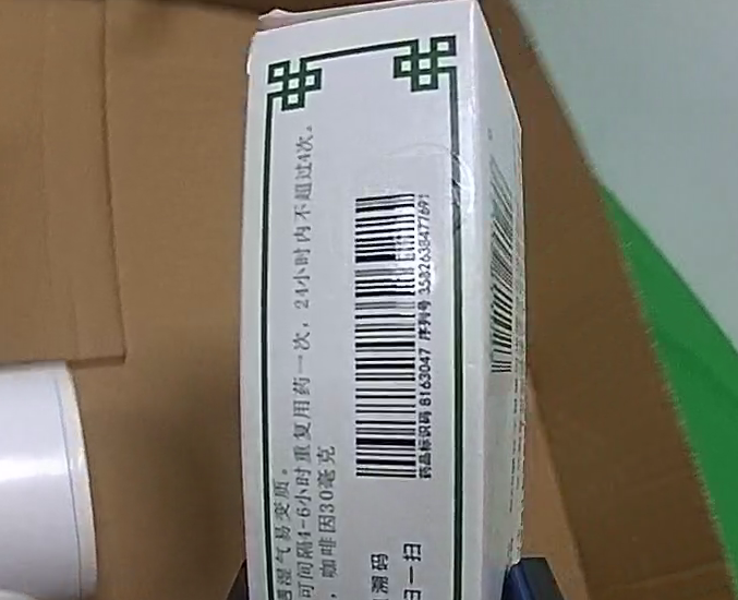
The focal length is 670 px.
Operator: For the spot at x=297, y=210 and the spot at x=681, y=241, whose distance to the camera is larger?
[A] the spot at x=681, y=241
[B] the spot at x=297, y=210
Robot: A
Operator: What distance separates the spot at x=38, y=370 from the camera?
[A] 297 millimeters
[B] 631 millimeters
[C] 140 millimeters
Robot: C
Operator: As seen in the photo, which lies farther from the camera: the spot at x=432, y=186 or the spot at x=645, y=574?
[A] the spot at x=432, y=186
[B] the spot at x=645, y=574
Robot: B
